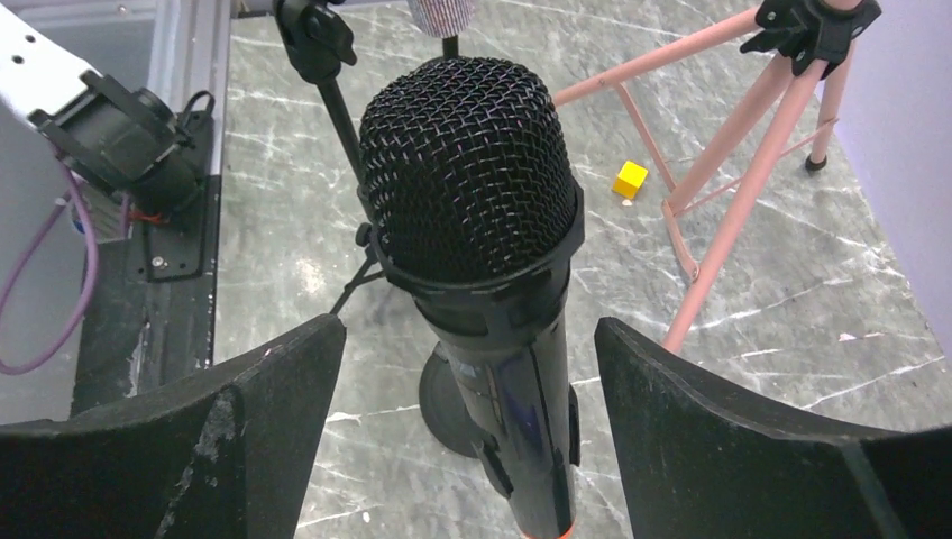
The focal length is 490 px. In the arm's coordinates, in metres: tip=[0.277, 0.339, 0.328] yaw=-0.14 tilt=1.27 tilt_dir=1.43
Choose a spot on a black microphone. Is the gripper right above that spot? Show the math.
Black microphone: at (474, 191)
Spot straight below the gripper: (466, 328)
Offset right in the picture ≈ 0.002 m
Offset up in the picture ≈ 0.007 m
Picture right, in the arm's axes = (cos(yaw), sin(yaw)) = (cos(-0.14), sin(-0.14)) = (0.990, -0.140)
Picture up, in the arm's axes = (-sin(yaw), cos(yaw)) = (0.140, 0.990)
Move = offset right × picture right + offset up × picture up = 0.002 × (0.990, -0.140) + 0.007 × (0.140, 0.990) = (0.003, 0.007) m
Target = tip + move = (0.277, 0.339) + (0.003, 0.007) = (0.280, 0.346) m
Distance to move = √(0.003² + 0.007²) = 0.008 m
Lined up (within 0.02 m)? 0.008 < 0.02, so yes
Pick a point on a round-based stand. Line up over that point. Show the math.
Round-based stand: at (450, 426)
Spot straight below the gripper: (466, 328)
Offset right in the picture ≈ -0.018 m
Offset up in the picture ≈ -0.003 m
Picture right, in the arm's axes = (cos(yaw), sin(yaw)) = (cos(-0.14), sin(-0.14)) = (0.990, -0.140)
Picture up, in the arm's axes = (-sin(yaw), cos(yaw)) = (0.140, 0.990)
Move = offset right × picture right + offset up × picture up = -0.018 × (0.990, -0.140) + (-0.003) × (0.140, 0.990) = (-0.018, 0.000) m
Target = tip + move = (0.277, 0.339) + (-0.018, 0.000) = (0.259, 0.339) m
Distance to move = √((-0.018)² + 0.000²) = 0.018 m
Lined up already (within 0.02 m)? 0.018 < 0.02, so yes
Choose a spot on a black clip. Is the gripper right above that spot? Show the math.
Black clip: at (811, 30)
Spot straight below the gripper: (466, 328)
Offset right in the picture ≈ 0.189 m
Offset up in the picture ≈ 0.188 m
Picture right, in the arm's axes = (cos(yaw), sin(yaw)) = (cos(-0.14), sin(-0.14)) = (0.990, -0.140)
Picture up, in the arm's axes = (-sin(yaw), cos(yaw)) = (0.140, 0.990)
Move = offset right × picture right + offset up × picture up = 0.189 × (0.990, -0.140) + 0.188 × (0.140, 0.990) = (0.213, 0.160) m
Target = tip + move = (0.277, 0.339) + (0.213, 0.160) = (0.490, 0.499) m
Distance to move = √(0.213² + 0.160²) = 0.266 m
Lined up (within 0.02 m)? 0.266 ≥ 0.02, so no
